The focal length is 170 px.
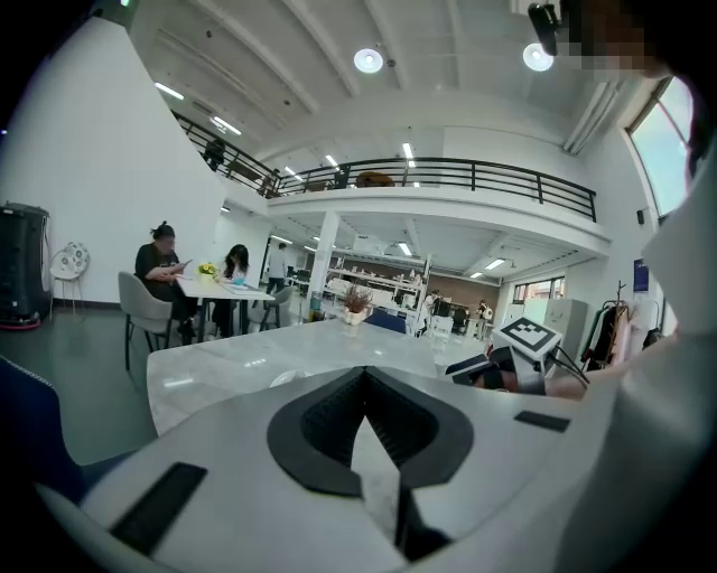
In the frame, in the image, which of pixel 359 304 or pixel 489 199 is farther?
pixel 489 199

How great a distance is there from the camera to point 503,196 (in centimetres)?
210.3

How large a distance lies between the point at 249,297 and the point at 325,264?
229.7 centimetres

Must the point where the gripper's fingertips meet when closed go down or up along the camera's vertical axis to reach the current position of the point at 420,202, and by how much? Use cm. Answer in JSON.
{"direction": "up", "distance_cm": 149.9}

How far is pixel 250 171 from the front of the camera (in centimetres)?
371.4

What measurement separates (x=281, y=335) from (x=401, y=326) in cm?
85.0

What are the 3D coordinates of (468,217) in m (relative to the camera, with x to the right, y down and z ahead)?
(1.729, -1.091, 2.362)

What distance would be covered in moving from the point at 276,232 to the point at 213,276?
17.086 ft

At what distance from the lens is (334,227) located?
3.465m

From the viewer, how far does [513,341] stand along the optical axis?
15.1cm

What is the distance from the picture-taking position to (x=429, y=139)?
375.4cm

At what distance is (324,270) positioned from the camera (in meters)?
3.401

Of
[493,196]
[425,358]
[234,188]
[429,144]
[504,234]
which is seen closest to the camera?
[425,358]

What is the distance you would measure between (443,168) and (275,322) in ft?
12.700

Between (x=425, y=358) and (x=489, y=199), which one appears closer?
(x=425, y=358)

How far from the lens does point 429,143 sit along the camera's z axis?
12.853ft

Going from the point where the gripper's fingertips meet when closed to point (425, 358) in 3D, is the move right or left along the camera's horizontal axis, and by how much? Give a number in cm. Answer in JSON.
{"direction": "right", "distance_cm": 30.1}

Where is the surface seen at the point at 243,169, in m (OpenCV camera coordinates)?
(-3.231, -3.178, 3.548)

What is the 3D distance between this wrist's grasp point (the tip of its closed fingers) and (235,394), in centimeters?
38.3

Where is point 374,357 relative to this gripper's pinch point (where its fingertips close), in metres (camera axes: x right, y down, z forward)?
(0.047, 0.251, 0.564)

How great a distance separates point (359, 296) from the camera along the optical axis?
1116mm

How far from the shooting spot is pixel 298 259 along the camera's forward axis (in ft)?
19.679

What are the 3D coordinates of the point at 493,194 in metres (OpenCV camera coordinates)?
(2.162, -1.497, 2.164)

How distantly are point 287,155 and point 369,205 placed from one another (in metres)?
5.200

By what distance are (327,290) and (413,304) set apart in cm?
170.1

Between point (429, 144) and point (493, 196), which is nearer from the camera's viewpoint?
point (493, 196)

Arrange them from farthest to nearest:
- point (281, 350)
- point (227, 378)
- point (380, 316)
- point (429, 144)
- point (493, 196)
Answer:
point (429, 144) > point (493, 196) > point (380, 316) > point (281, 350) > point (227, 378)
